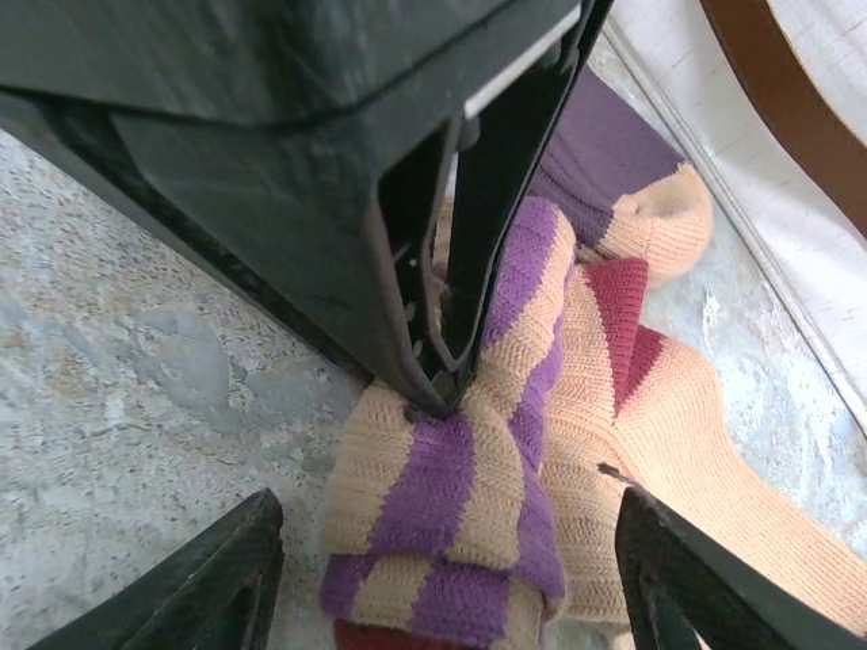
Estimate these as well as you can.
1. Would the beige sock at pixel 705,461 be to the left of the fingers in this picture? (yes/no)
No
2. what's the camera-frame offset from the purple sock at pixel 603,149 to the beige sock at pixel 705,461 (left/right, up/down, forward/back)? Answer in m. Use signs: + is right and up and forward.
(0.020, -0.099, -0.030)
